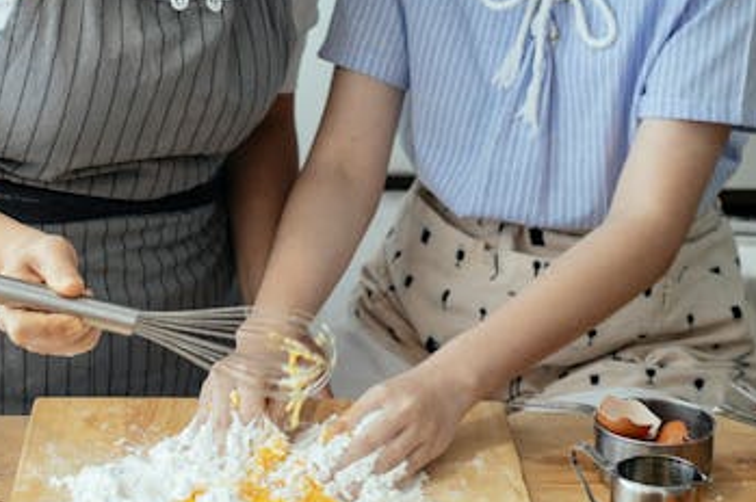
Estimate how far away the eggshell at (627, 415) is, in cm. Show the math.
Edges: (596, 411), (660, 424)
True span ≈ 5.0 cm
Apparent span = sqrt((660 - 596)^2 + (424 - 411)^2) = 65 px
Focal length ≈ 1950 px
Distance = focal length * true span / apparent span = 1950 * 5.0 / 65 = 150.0 cm
